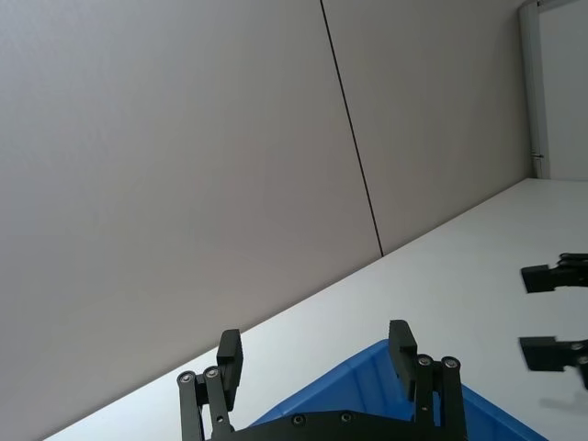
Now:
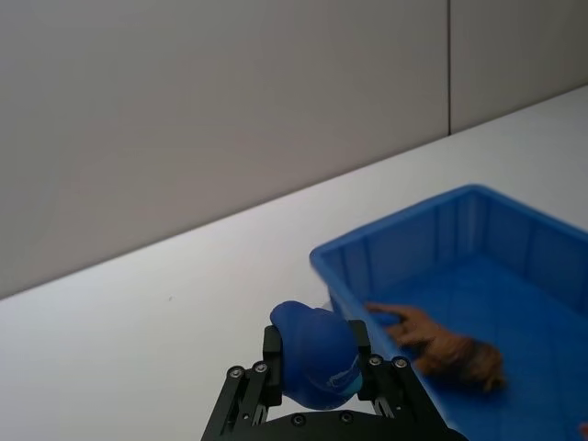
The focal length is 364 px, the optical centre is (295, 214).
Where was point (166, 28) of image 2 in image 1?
[93, 210]
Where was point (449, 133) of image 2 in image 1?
[382, 255]
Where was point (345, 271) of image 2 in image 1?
out of view
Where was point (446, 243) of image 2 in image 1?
[370, 403]
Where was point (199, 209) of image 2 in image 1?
[137, 373]
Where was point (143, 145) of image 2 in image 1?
[72, 320]
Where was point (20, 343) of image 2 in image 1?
out of view
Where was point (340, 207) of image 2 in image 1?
[278, 354]
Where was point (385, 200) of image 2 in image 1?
[321, 343]
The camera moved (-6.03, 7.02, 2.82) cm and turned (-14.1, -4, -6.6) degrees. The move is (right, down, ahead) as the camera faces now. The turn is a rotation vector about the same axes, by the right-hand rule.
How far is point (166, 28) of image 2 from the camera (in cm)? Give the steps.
Match in image 1: (93, 210)
Lens distortion: small
With the camera's turn undone = (93, 210) rotated by (14.1, 4, 6.6) degrees = (125, 98)
Shift in y = 98 - 28 = 70 px
Pixels from centre = 98 - 214 = -116 px
Depth = (focal length * move down - pixels from centre * move ahead) / shift = (364 * 7.02 - (-116) * 2.82) / 70 = (2555.28 - (-327.12)) / 70 = 2882.4 / 70 = 41.2 cm
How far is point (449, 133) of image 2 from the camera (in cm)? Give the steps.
Match in image 1: (382, 255)
Lens distortion: small
With the camera's turn undone = (382, 255) rotated by (14.1, 4, 6.6) degrees = (409, 177)
Shift in y = 177 - 133 = 44 px
Pixels from centre = 177 - 214 = -37 px
Depth = (focal length * move down - pixels from centre * move ahead) / shift = (364 * 7.02 - (-37) * 2.82) / 44 = (2555.28 - (-104.34)) / 44 = 2659.62 / 44 = 60.4 cm
